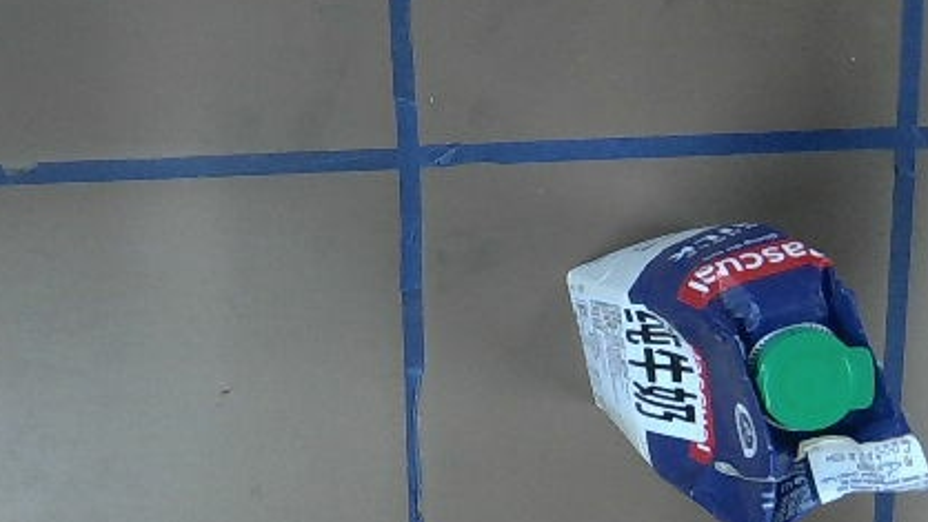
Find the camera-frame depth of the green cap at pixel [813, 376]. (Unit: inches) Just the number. 12.4
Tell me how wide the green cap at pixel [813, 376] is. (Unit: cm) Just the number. 3.5
